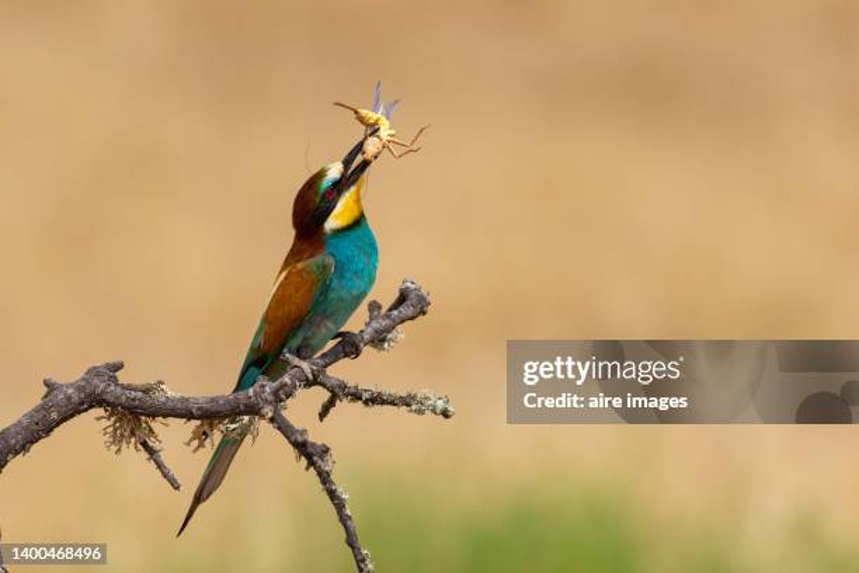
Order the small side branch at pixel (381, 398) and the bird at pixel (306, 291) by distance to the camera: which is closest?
The small side branch.
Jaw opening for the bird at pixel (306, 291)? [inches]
2.2 inches.
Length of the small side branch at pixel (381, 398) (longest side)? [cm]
8.1 centimeters.
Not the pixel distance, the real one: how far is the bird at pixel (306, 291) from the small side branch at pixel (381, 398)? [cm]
23.1 centimeters.
